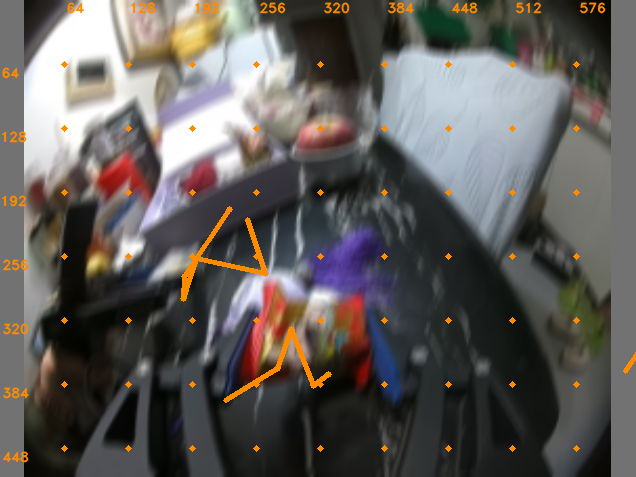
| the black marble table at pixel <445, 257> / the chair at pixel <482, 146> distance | 249 mm |
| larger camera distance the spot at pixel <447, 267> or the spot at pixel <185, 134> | the spot at pixel <185, 134> |
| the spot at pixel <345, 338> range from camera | 98 mm |
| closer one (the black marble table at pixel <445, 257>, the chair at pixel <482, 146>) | the black marble table |
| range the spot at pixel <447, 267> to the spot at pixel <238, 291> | 176 mm |
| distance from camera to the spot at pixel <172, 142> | 422 mm |
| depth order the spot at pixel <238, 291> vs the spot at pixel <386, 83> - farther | the spot at pixel <386, 83> |
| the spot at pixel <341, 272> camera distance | 192 mm |
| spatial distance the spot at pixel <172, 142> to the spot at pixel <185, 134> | 36 mm |
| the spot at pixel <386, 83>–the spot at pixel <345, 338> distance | 1043 mm |
